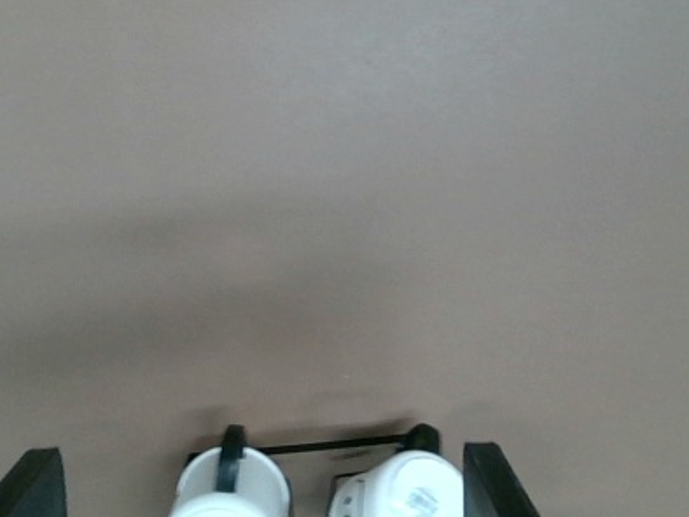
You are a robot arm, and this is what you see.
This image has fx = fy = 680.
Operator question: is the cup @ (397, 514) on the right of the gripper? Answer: yep
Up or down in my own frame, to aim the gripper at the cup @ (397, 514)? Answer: down
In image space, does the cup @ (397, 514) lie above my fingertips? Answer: nope
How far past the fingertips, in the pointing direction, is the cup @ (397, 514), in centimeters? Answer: 28.3
